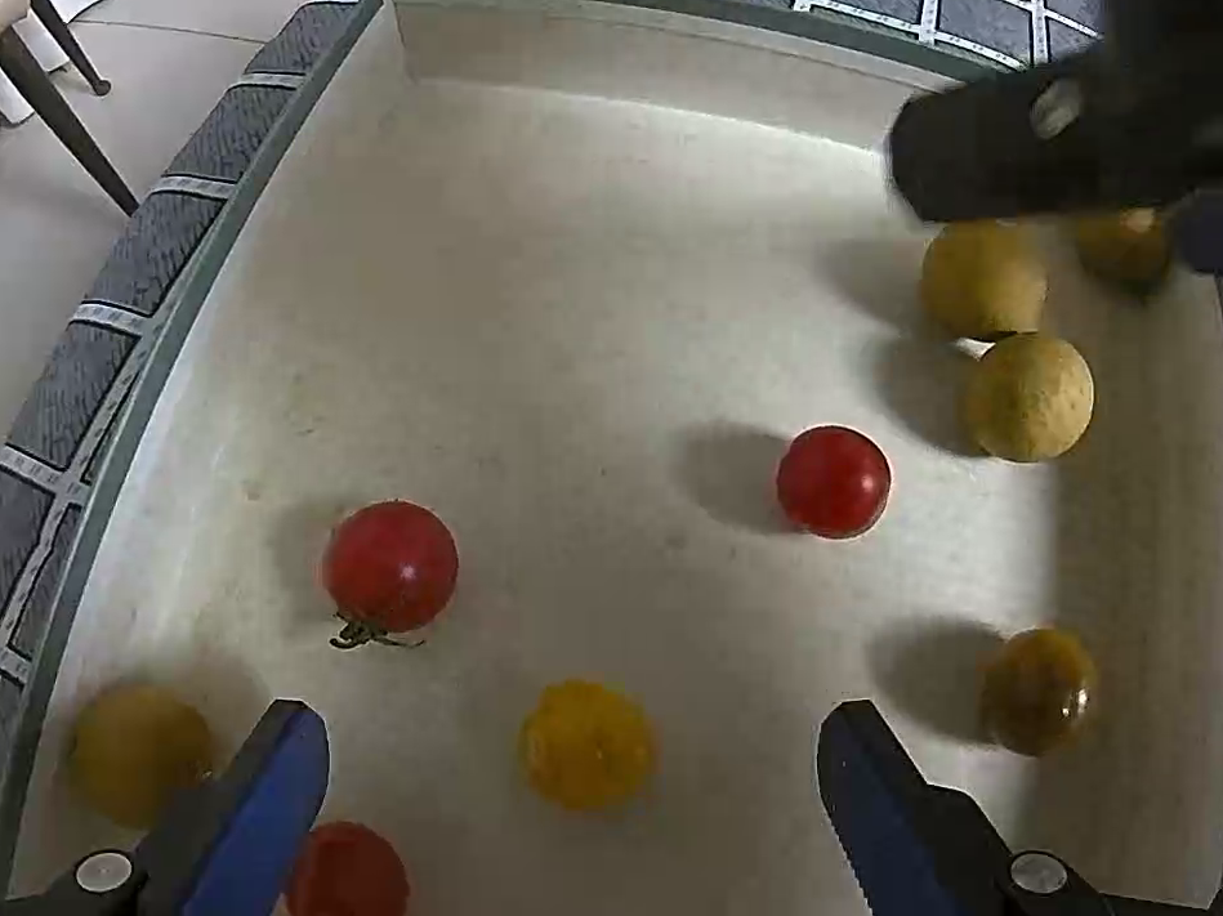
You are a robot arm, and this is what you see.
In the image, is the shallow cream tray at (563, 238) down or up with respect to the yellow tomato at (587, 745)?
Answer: up
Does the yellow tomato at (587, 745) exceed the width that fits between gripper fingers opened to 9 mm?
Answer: yes
